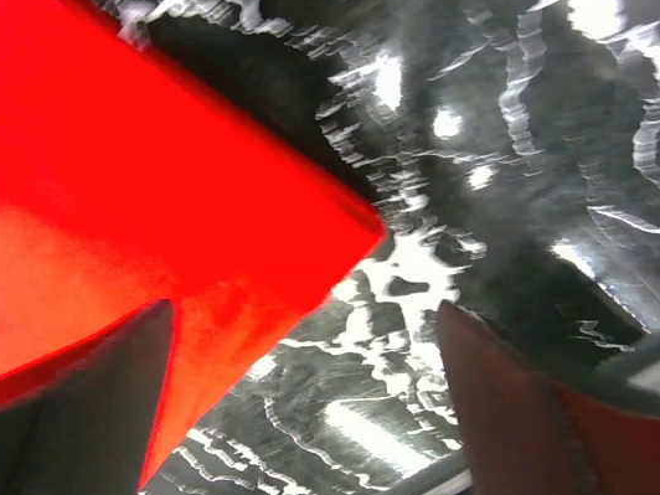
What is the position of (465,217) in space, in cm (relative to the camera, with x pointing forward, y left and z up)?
(16.8, -4.6, 1.0)

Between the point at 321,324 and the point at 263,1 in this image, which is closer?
the point at 263,1

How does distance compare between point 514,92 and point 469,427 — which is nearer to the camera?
point 469,427

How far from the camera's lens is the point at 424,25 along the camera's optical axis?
0.449 feet

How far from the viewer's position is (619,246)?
0.17 m

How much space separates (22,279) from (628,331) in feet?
0.77

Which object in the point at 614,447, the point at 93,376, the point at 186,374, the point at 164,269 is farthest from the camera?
the point at 186,374

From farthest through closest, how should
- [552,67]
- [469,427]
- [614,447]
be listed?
[552,67]
[469,427]
[614,447]

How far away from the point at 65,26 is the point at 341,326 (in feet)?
0.45

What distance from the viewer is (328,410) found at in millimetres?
215

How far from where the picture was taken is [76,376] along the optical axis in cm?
8.7

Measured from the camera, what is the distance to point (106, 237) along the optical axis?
0.17 metres

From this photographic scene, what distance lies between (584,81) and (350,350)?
0.408 ft

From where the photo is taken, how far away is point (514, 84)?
0.478 feet

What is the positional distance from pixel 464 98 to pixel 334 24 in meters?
0.04

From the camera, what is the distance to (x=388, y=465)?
236mm

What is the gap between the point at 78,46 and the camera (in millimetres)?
135

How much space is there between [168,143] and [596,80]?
5.13 inches

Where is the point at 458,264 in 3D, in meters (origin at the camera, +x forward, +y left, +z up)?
(0.178, -0.046, -0.006)

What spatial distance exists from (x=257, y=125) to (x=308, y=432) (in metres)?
0.14

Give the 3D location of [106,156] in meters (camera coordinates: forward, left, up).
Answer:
(0.152, 0.072, 0.029)

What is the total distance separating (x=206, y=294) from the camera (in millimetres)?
178
